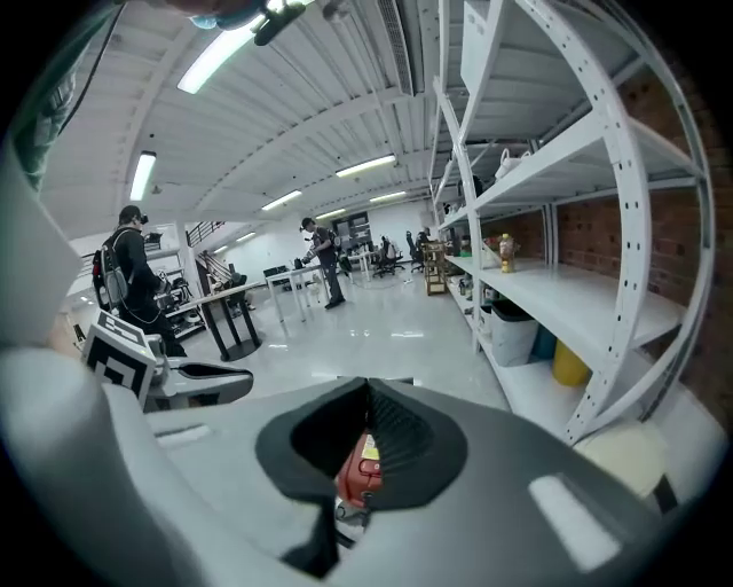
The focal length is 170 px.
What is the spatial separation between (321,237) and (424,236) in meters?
2.946

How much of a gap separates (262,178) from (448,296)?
4282 mm

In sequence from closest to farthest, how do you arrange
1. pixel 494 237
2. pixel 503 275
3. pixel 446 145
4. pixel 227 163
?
pixel 503 275 < pixel 494 237 < pixel 446 145 < pixel 227 163

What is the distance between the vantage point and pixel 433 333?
1.545 metres

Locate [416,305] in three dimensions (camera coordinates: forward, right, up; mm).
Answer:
(2330, 666, -185)

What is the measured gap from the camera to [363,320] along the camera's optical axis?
7.119 feet

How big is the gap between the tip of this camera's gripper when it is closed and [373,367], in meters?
1.249

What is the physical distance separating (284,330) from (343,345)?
1131mm

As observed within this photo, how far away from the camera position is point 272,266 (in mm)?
4986

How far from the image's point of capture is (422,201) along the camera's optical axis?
4959mm

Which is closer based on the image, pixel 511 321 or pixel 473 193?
pixel 511 321

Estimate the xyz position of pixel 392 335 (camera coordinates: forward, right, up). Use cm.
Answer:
(166.8, 23.8, -42.8)

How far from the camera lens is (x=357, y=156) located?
10.311ft

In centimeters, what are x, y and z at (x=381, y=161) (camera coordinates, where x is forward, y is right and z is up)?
(281.8, 26.1, 250.3)

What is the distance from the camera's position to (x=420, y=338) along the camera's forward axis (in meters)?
1.497

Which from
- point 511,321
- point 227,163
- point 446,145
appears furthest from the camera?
point 227,163

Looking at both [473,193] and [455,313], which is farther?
[455,313]

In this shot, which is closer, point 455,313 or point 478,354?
point 478,354

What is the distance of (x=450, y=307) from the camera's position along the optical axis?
2.002m

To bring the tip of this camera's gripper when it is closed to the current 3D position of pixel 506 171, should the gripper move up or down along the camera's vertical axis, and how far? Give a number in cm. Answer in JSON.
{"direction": "up", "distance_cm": 49.7}

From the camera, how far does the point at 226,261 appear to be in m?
5.053

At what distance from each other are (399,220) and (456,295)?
3894mm

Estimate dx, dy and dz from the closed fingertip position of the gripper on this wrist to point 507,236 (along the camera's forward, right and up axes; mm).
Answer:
(629, 740, 344)

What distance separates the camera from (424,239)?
4.415 metres

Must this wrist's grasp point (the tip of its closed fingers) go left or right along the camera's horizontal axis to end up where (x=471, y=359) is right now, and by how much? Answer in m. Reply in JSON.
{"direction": "right", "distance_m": 0.735}

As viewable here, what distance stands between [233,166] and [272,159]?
2.399 feet

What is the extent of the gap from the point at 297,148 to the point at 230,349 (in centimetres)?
337.2
